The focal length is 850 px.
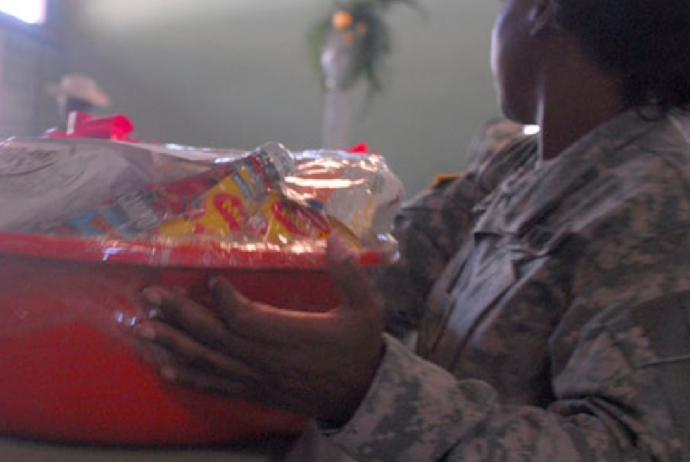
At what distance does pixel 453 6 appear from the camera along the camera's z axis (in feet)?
26.7

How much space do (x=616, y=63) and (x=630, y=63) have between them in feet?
0.04

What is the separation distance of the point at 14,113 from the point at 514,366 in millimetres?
7602

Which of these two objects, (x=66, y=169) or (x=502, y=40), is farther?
(x=502, y=40)

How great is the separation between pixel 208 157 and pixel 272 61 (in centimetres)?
775

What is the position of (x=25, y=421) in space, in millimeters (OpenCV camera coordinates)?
(-238, 142, 618)

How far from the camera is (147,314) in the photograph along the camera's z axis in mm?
572

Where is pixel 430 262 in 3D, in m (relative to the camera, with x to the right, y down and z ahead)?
(0.10, 0.04, 1.00)

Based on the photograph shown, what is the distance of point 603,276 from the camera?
0.64 meters

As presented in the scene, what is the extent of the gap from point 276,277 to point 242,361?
77 mm

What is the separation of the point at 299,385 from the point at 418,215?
0.50m

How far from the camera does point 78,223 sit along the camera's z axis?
56 centimetres

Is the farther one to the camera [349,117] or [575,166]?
[349,117]

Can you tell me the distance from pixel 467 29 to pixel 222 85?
241 centimetres

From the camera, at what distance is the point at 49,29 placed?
314 inches

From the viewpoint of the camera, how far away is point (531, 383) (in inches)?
28.0

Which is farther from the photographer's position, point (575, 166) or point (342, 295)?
point (575, 166)

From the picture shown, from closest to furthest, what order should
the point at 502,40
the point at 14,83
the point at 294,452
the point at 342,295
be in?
the point at 342,295 → the point at 294,452 → the point at 502,40 → the point at 14,83

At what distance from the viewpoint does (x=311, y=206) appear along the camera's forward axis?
0.66 meters

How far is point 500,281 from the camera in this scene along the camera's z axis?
74 cm

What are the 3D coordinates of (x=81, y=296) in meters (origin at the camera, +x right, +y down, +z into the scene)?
(-0.18, 0.05, 0.57)

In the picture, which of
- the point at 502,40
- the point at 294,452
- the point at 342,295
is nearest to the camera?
the point at 342,295

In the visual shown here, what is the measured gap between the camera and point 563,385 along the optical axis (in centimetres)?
61
